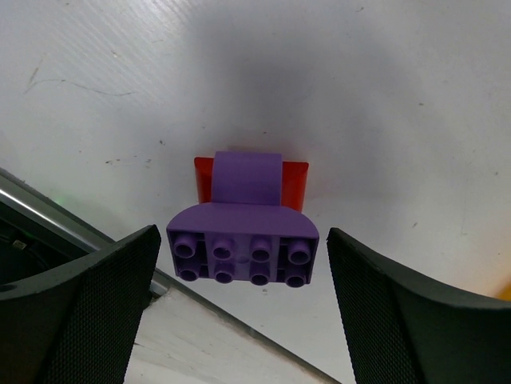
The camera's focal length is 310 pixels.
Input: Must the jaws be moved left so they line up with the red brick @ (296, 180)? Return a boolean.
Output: false
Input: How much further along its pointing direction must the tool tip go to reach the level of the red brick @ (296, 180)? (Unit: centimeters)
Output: 3.3 cm
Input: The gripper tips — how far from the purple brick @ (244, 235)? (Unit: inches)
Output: 0.9 in
